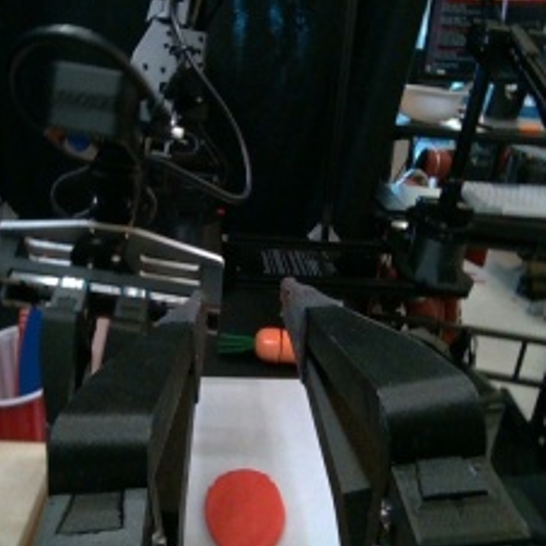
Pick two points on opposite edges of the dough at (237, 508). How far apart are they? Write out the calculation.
Real size ≈ 6.9 cm
Opposite edges: (204, 508), (283, 508)
Apparent size = 283 - 204 = 79 px
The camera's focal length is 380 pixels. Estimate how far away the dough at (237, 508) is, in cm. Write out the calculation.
Distance from the camera = focal length · real size / apparent size = 380 · 6.9 / 79 = 33.2 cm
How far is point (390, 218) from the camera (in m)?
0.826
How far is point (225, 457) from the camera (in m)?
0.376
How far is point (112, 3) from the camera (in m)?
0.700
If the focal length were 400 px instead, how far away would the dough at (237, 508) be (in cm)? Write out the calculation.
Distance from the camera = focal length · real size / apparent size = 400 · 6.9 / 79 = 34.9 cm
